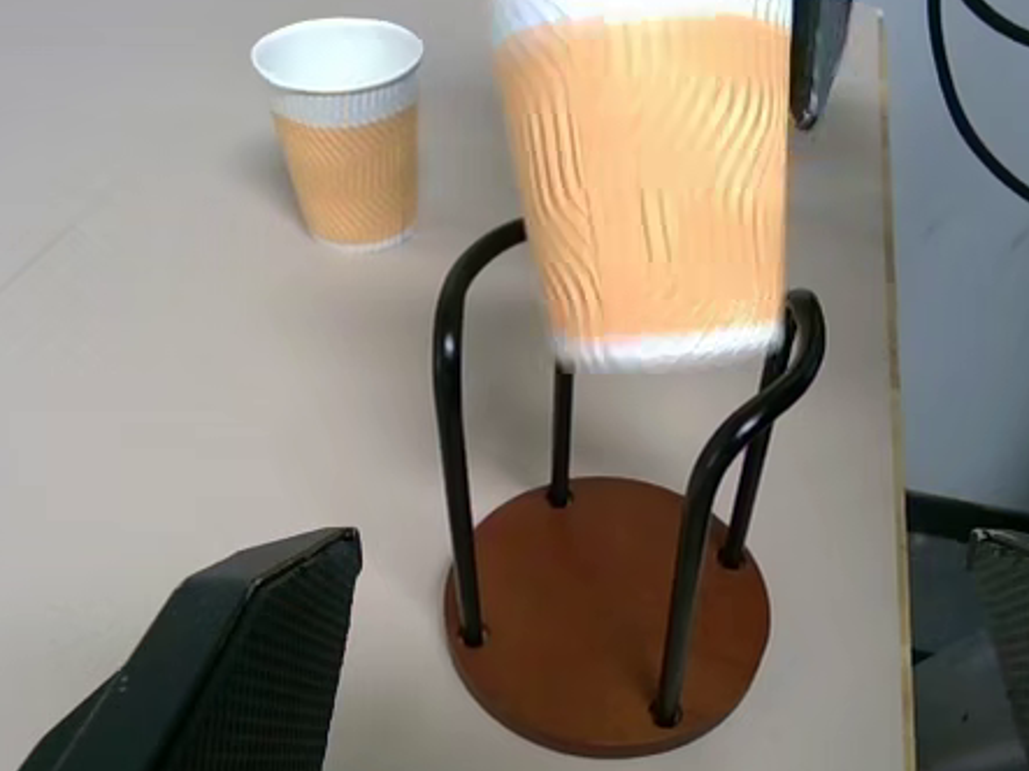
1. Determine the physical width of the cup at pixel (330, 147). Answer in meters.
The cup at pixel (330, 147) is approximately 0.058 meters in width.
